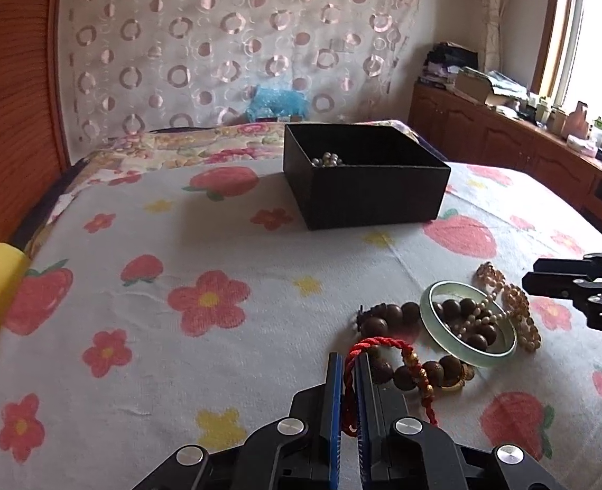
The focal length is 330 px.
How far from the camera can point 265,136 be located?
1.31m

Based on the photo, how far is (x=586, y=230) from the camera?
0.32 m

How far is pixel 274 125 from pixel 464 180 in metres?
1.16

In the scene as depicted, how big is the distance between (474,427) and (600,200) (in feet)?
4.46

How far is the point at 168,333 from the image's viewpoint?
179mm

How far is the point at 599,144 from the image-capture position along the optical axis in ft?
3.41

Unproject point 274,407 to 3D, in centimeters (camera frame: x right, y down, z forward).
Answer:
(-1.5, 7.8, 14.4)

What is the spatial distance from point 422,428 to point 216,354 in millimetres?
128

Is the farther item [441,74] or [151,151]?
[441,74]

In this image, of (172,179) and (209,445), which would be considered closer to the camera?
(209,445)

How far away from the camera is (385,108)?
2.13 m

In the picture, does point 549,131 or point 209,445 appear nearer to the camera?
point 209,445

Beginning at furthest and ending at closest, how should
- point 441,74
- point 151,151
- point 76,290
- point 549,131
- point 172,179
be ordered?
point 441,74 → point 549,131 → point 151,151 → point 172,179 → point 76,290

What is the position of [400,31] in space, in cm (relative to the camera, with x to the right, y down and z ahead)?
(60.4, -147.5, 179.1)

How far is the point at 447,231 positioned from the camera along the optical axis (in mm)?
280

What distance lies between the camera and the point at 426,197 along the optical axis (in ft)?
0.89

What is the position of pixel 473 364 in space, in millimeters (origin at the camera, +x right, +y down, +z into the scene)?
(93, 64, 150)

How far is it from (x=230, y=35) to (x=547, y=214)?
1.98 m

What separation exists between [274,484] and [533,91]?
2.23 meters

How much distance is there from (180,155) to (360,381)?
122.8cm

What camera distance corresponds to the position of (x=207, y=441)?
0.13 metres

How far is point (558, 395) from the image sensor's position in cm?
13.8

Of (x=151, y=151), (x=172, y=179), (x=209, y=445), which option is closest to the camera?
(x=209, y=445)
